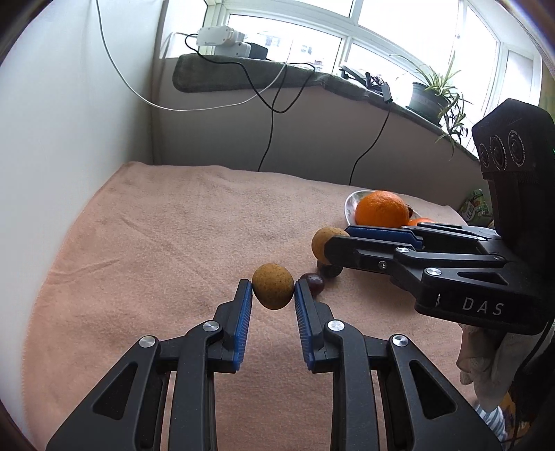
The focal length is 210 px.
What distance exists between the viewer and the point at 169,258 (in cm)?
19.3

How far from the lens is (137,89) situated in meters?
0.269

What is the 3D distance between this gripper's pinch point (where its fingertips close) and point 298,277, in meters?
0.086

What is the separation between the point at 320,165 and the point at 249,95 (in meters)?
0.234

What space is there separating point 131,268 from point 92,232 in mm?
83

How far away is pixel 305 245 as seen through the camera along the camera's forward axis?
0.805ft

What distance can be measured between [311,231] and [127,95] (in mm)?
373

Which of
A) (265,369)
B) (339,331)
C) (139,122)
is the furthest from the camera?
(139,122)

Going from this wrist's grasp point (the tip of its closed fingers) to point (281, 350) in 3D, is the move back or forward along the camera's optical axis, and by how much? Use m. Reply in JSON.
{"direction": "forward", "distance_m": 0.020}

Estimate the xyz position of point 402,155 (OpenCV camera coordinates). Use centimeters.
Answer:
(36.5, -21.2, 49.7)

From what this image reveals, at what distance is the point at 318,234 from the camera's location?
144 mm

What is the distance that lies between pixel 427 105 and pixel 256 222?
64.9 centimetres

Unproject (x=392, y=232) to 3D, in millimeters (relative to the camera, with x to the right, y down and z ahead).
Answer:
(83, 1, 132)

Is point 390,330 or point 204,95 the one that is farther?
point 204,95

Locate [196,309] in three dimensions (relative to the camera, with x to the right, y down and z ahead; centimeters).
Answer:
(-6.4, 6.6, 16.2)

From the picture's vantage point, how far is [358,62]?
0.892 metres

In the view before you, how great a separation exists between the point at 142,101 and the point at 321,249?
0.427 m

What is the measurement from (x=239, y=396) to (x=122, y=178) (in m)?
0.325

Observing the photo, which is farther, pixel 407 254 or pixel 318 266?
pixel 318 266

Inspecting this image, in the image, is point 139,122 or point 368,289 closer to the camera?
point 368,289

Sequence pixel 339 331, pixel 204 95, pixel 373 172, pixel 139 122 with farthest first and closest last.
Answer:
pixel 373 172 → pixel 204 95 → pixel 139 122 → pixel 339 331

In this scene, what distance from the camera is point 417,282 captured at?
72 millimetres

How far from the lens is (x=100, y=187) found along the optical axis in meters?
0.234

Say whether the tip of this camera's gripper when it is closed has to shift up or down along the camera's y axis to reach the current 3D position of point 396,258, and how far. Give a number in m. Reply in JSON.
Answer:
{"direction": "up", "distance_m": 0.021}

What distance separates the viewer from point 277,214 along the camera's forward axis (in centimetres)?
27.4

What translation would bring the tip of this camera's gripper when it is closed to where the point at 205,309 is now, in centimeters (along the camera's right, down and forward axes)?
(-5.7, 3.2, 3.4)

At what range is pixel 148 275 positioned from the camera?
174mm
